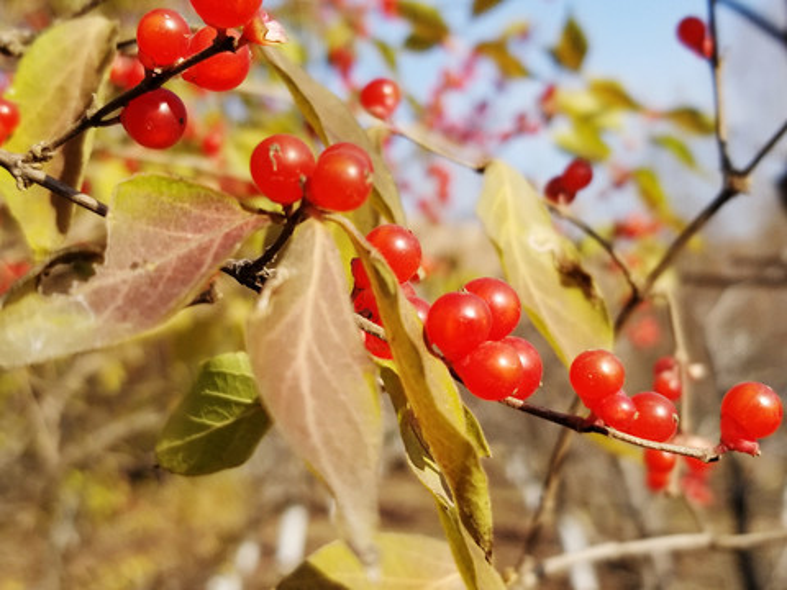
Distance of the green leaf at [322, 377] from the lens, in cm?

10.0 cm.

What's the distance to the small round berry at [491, 371] from the camera position, in cm?

11.7 cm.

